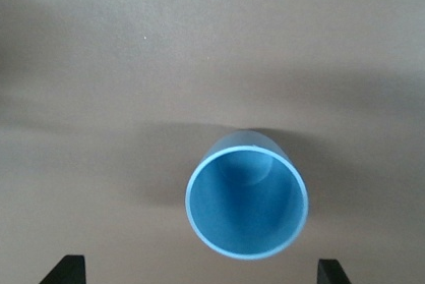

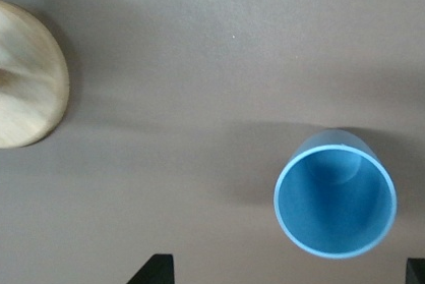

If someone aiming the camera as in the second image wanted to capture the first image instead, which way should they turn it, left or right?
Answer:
Right
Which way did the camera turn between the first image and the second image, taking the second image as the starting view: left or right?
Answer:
Right
